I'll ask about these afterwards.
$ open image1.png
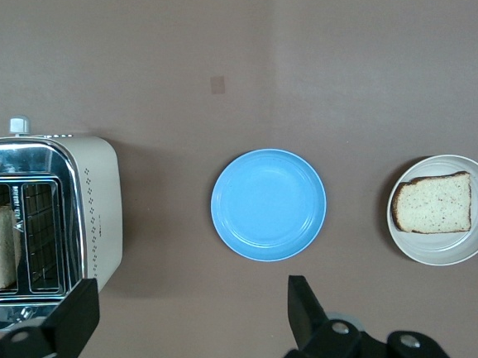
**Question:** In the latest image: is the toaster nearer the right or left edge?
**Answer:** left

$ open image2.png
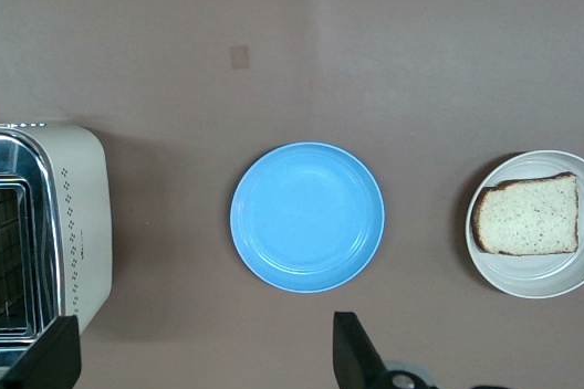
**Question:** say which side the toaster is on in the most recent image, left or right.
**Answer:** left

